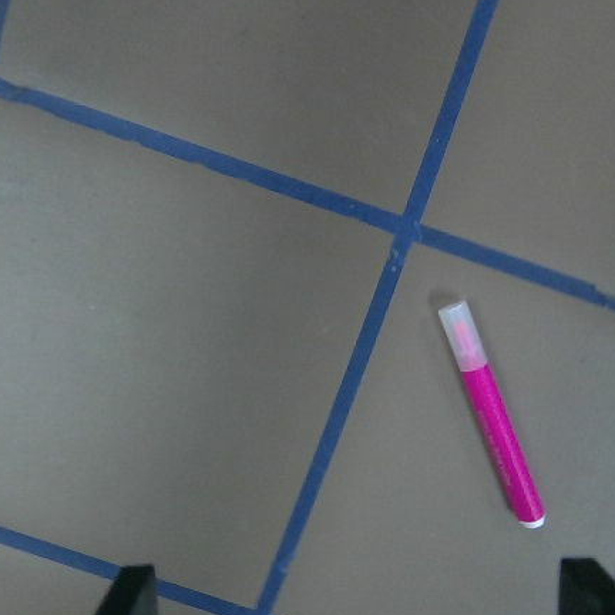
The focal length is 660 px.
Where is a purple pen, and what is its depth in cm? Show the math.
Location: (459, 322)
Edge pixels: (451, 305), (534, 527)
Span in pixels = sqrt((534 - 451)^2 + (527 - 305)^2) = 237 px
Physical span ≈ 13.3 cm
Distance = focal length * physical span / span in pixels = 660 * 13.3 / 237 = 37.0 cm
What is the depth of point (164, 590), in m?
0.38
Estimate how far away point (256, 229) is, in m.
0.35
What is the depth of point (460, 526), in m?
0.38
